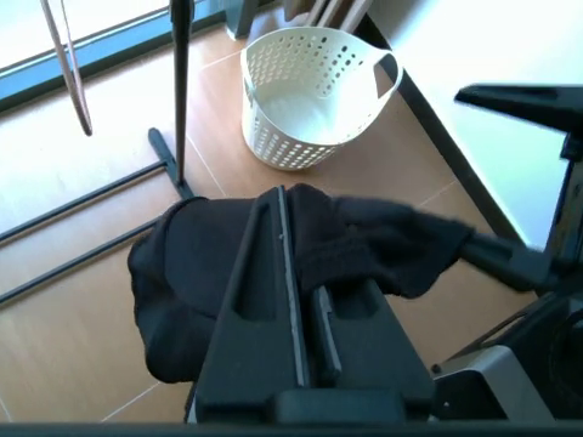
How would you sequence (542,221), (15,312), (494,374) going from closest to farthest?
(494,374) < (15,312) < (542,221)

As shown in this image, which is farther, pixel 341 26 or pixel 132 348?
pixel 341 26

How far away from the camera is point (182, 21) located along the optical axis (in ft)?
1.76

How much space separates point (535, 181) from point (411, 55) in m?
0.60

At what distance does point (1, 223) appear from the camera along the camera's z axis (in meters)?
1.08

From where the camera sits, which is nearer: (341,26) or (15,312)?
(15,312)

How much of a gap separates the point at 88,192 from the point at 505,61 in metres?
1.29

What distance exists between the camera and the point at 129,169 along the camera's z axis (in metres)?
1.23

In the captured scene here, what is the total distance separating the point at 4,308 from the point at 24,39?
81.1cm

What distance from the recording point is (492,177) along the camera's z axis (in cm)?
148.6

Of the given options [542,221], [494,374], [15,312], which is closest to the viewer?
[494,374]

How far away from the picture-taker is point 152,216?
1223 mm

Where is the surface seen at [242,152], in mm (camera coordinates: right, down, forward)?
(-173, -233, 1378)

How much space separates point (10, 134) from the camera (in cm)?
112.2

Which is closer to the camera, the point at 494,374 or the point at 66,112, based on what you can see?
the point at 494,374

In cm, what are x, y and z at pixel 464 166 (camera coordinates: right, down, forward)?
(65.7, -19.8, 155.4)

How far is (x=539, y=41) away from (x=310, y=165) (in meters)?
0.70

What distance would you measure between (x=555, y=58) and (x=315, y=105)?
721 millimetres

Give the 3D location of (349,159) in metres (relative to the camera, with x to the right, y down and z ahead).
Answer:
(0.215, -0.223, 1.510)

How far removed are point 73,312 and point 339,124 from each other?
105.9 cm

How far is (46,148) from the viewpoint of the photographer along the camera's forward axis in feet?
3.78

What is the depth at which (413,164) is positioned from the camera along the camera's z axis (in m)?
1.60

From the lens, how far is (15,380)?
1032mm
